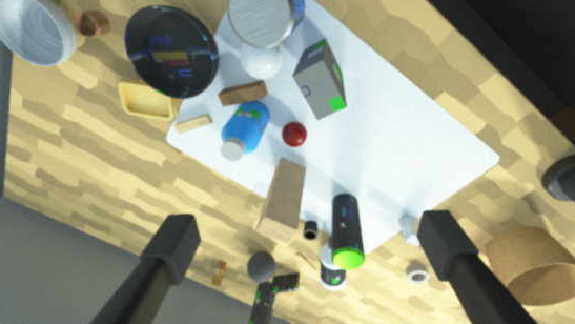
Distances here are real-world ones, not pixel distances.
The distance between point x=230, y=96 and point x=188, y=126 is 4.4 inches.
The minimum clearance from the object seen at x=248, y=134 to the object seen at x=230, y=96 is 0.2 inches.
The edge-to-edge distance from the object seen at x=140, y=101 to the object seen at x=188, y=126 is 0.5 inches.
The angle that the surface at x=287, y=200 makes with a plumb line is 0°.
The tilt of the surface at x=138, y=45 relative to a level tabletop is 79°.
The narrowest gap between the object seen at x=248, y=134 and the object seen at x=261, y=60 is 1.8 inches.
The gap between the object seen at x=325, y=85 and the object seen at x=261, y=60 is 1.1 inches.
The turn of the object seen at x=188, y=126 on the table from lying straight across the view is 22°.
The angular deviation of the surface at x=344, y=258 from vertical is 89°.
